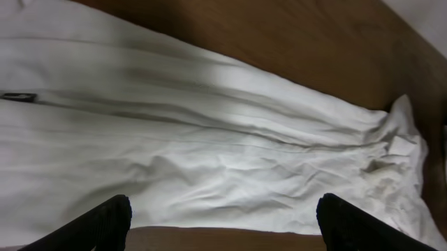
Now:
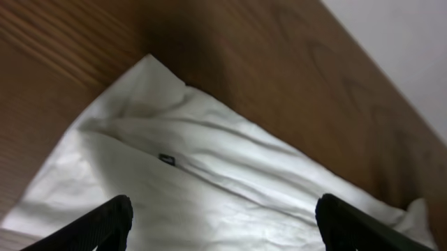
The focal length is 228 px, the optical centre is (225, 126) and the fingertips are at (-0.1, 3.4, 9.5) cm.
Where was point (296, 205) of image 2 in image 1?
[252, 124]
